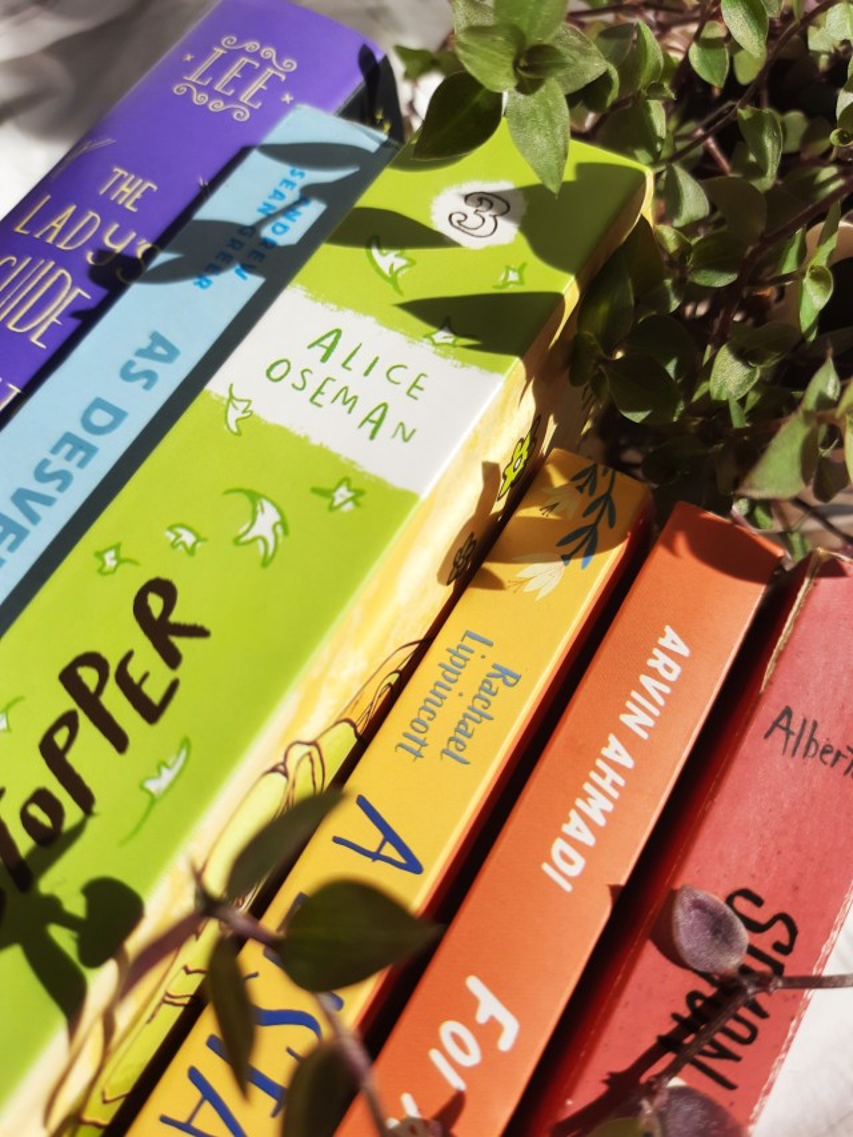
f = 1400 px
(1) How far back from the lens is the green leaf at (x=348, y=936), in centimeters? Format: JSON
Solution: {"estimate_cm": 23}
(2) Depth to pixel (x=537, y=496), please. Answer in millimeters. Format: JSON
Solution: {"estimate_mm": 322}
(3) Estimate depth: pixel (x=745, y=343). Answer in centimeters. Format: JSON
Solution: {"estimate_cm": 31}
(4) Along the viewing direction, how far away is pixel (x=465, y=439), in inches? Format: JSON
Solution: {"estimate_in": 11}
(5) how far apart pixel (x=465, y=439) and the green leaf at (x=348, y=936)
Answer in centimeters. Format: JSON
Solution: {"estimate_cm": 11}
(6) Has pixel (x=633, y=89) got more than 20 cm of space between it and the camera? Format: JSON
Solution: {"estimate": true}
